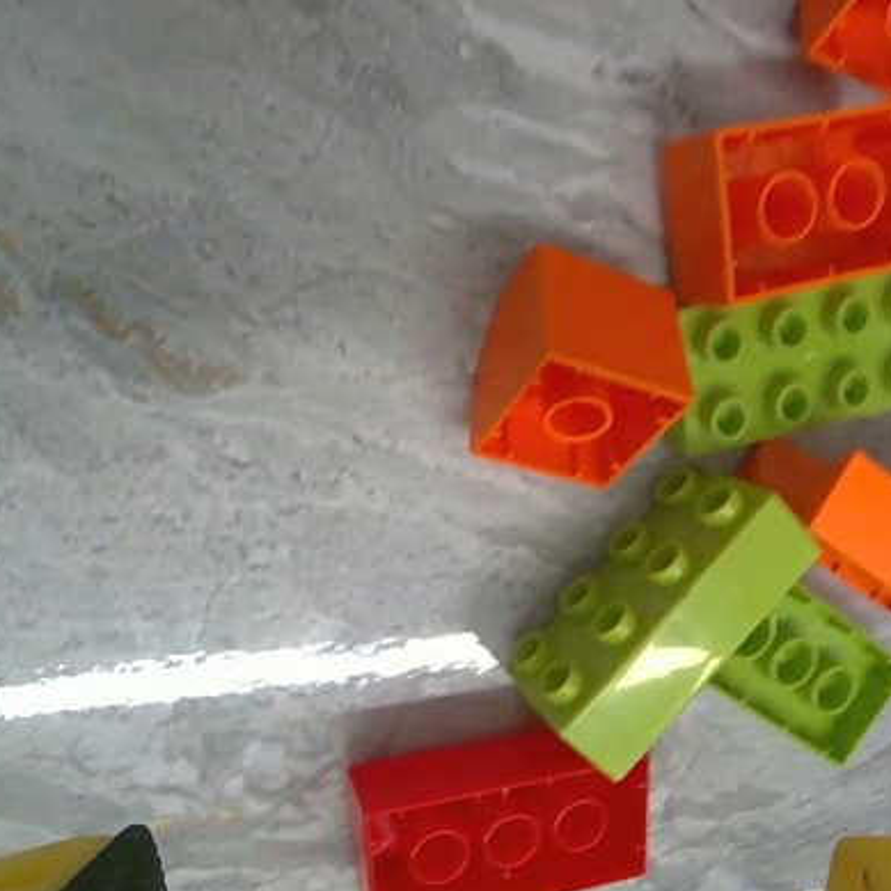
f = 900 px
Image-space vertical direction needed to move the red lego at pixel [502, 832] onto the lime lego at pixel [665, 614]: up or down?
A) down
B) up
B) up
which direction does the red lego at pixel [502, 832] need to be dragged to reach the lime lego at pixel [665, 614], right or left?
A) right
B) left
A) right
